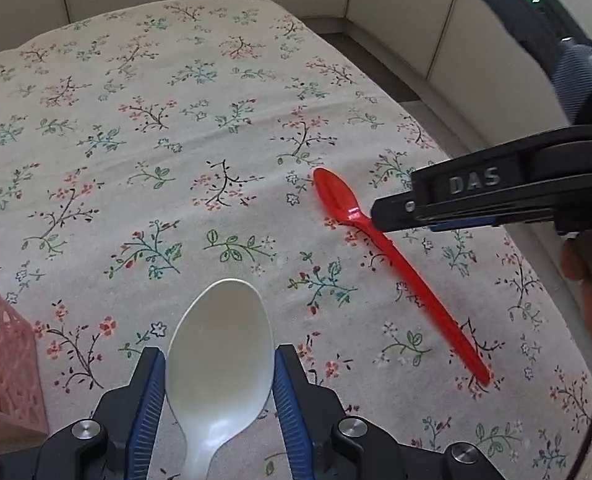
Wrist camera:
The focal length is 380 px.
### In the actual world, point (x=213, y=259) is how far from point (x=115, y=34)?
346 millimetres

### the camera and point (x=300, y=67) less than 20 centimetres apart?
No

